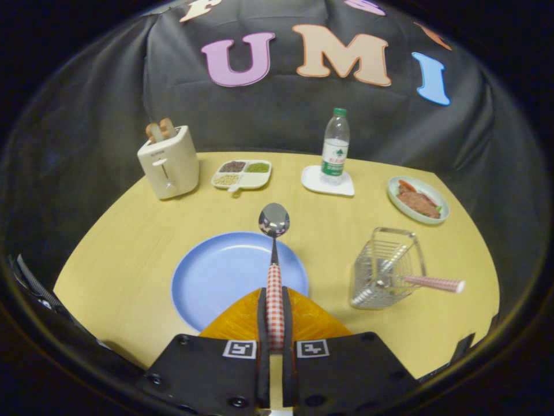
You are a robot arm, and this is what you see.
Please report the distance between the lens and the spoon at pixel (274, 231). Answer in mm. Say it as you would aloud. Two hundred fourteen millimetres
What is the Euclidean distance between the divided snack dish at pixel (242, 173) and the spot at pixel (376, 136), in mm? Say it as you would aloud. Five hundred twenty-three millimetres
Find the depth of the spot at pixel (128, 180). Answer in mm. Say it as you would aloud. Seven hundred twenty-one millimetres
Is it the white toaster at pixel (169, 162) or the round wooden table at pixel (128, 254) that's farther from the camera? The white toaster
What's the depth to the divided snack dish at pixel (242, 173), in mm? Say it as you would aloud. Five hundred thirty-four millimetres
